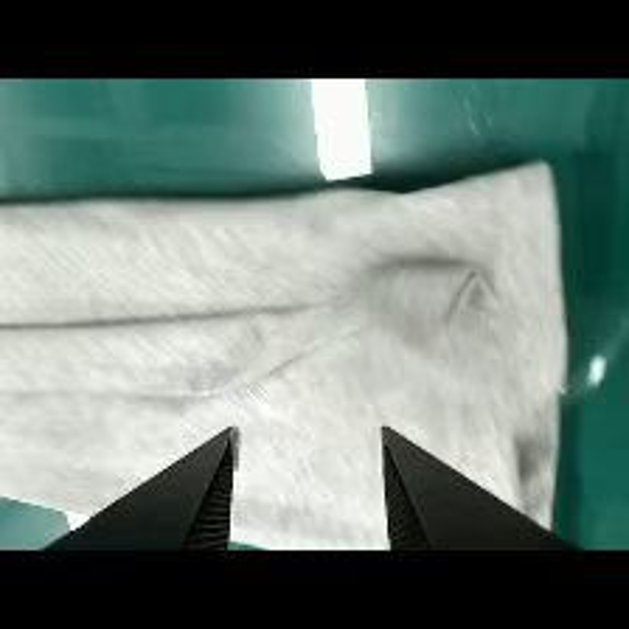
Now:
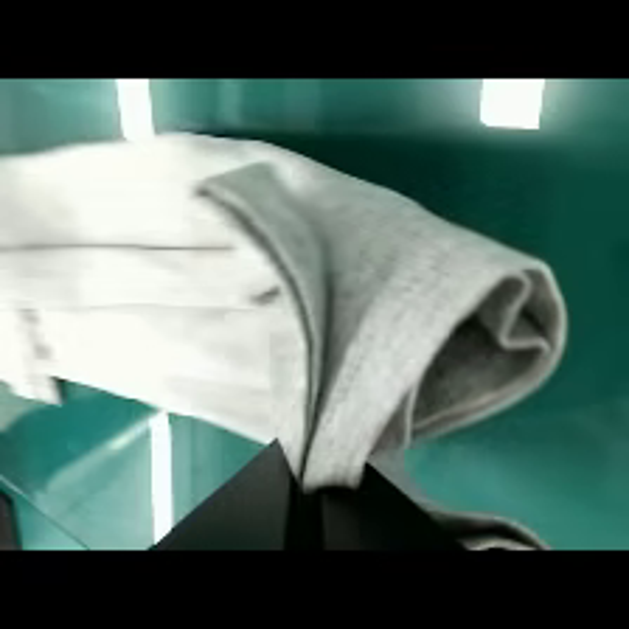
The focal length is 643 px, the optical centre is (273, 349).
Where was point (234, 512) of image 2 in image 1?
on the gripper
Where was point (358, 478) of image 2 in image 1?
on the gripper
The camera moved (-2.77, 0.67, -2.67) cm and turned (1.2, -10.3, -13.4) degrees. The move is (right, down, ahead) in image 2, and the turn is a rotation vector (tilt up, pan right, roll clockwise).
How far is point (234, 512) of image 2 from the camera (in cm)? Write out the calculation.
Match in image 1: it moves with the camera, so can't triangulate
Estimated depth: about 11.7 cm
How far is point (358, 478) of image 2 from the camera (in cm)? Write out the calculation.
Match in image 1: it moves with the camera, so can't triangulate
Estimated depth: about 12.9 cm
